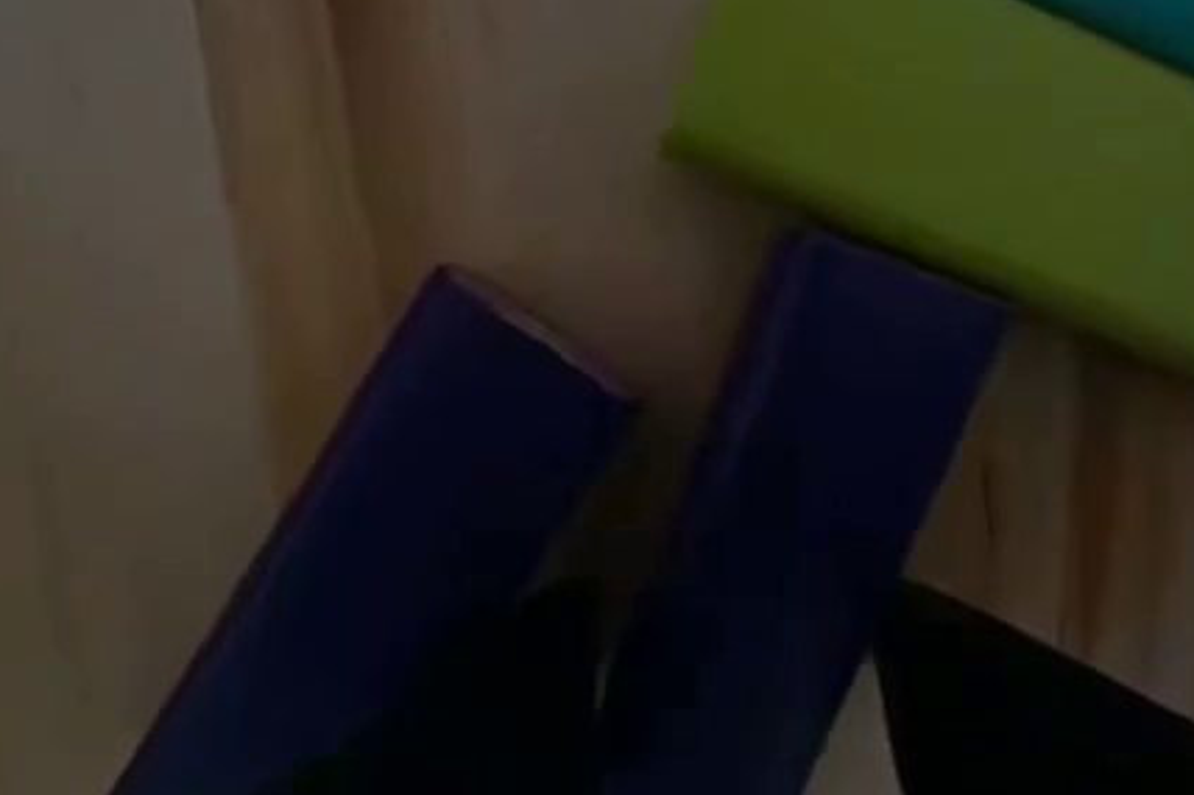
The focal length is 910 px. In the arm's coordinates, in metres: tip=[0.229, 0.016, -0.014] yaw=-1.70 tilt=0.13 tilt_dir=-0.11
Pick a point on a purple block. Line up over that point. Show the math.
Purple block: pixel (799, 564)
Spot straight below the gripper: (739, 617)
Offset right in the picture ≈ 0.004 m
Offset up in the picture ≈ 0.013 m
Picture right, in the arm's axes = (cos(yaw), sin(yaw)) = (cos(-1.70), sin(-1.70)) = (-0.129, -0.992)
Picture up, in the arm's axes = (-sin(yaw), cos(yaw)) = (0.992, -0.129)
Move = offset right × picture right + offset up × picture up = 0.004 × (-0.129, -0.992) + 0.013 × (0.992, -0.129) = (0.012, -0.006) m
New position = tip + move = (0.229, 0.016) + (0.012, -0.006) = (0.241, 0.010) m
Distance to move = √(0.012² + (-0.006)²) = 0.013 m
Lined up already (within 0.02 m)? 0.013 < 0.02, so yes
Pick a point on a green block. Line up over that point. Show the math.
Green block: pixel (1072, 188)
Spot straight below the gripper: (739, 617)
Offset right in the picture ≈ 0.026 m
Offset up in the picture ≈ 0.048 m
Picture right, in the arm's axes = (cos(yaw), sin(yaw)) = (cos(-1.70), sin(-1.70)) = (-0.129, -0.992)
Picture up, in the arm's axes = (-sin(yaw), cos(yaw)) = (0.992, -0.129)
Move = offset right × picture right + offset up × picture up = 0.026 × (-0.129, -0.992) + 0.048 × (0.992, -0.129) = (0.044, -0.032) m
New position = tip + move = (0.229, 0.016) + (0.044, -0.032) = (0.273, -0.016) m
Distance to move = √(0.044² + (-0.032)²) = 0.054 m
Lined up already (within 0.02 m)? 0.054 ≥ 0.02, so no
